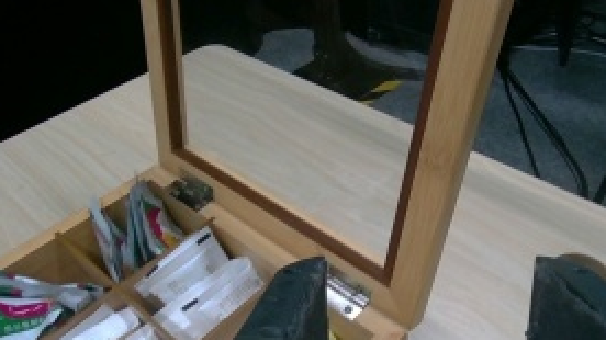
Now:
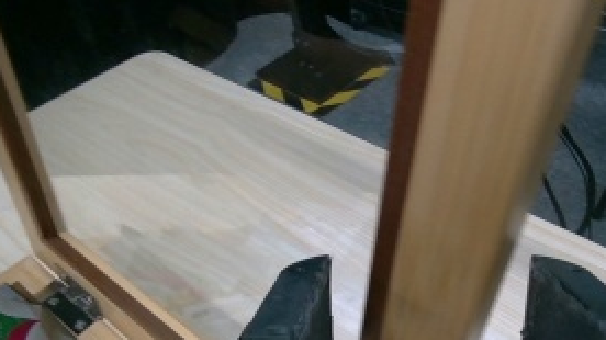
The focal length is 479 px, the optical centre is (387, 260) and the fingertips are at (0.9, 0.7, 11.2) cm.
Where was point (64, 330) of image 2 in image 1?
[187, 210]
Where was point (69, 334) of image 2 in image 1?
[190, 213]
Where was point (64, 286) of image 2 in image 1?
[183, 183]
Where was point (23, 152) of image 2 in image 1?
[174, 85]
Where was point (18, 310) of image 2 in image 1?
[151, 199]
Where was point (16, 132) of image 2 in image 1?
[172, 69]
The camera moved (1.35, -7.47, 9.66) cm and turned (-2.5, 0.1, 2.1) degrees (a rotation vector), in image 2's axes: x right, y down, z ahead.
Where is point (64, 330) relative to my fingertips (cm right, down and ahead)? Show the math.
Match in image 1: (187, 210)
Lens distortion: small
Corrected for the turn = (187, 210) rotated by (2.5, -0.1, -2.1) degrees = (183, 196)
Disparity in y = 196 - 330 = -134 px
Pixels from centre = 196 - 260 = -64 px
Depth = (focal length * move down - pixels from centre * move ahead) / disparity = (479 * (-7.47) - (-64) * 9.66) / (-134) = (-3578.13 - (-618.24)) / (-134) = -2959.89 / (-134) = 22.1 cm
Right of the camera ≈ -15.1 cm
Down from the camera ≈ 3.3 cm
From the fingertips = (right, down, depth) - fingertips = (-15.1, 3.3, 22.1) - (0.9, 0.7, 11.2) = (-16.0, 2.6, 10.9) cm
Would the fingertips close on that exact spot? no
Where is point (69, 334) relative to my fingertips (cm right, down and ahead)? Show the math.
Match in image 1: (190, 213)
Lens distortion: small
Corrected for the turn = (190, 213) rotated by (2.5, -0.1, -2.1) degrees = (186, 199)
Disparity in y = 199 - 334 = -135 px
Pixels from centre = 199 - 260 = -61 px
Depth = (focal length * move down - pixels from centre * move ahead) / disparity = (479 * (-7.47) - (-61) * 9.66) / (-135) = (-3578.13 - (-589.26)) / (-135) = -2988.87 / (-135) = 22.1 cm
Right of the camera ≈ -14.9 cm
Down from the camera ≈ 3.5 cm
From the fingertips = (right, down, depth) - fingertips = (-14.9, 3.5, 22.1) - (0.9, 0.7, 11.2) = (-15.8, 2.8, 10.9) cm
Would the fingertips close on that exact spot? no
